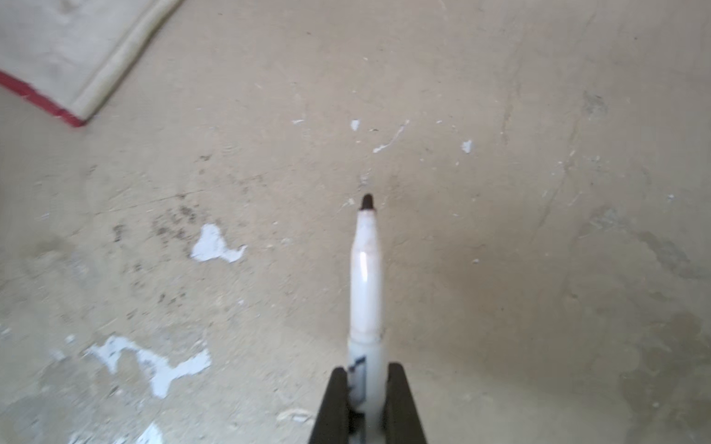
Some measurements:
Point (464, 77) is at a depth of 20.2 cm.
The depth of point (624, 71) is 19.9 cm.
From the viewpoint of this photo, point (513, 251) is 17.7 cm away.
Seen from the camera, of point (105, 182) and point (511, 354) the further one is point (105, 182).
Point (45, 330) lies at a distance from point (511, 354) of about 25.7 cm.
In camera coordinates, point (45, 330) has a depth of 17.9 cm.
